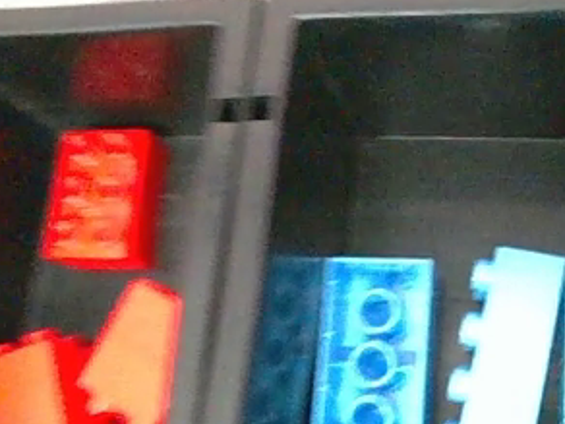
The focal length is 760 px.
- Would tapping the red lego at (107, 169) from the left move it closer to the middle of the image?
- yes
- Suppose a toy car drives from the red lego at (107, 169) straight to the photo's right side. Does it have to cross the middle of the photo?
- yes
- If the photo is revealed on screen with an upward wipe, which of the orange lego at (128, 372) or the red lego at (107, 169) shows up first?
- the orange lego
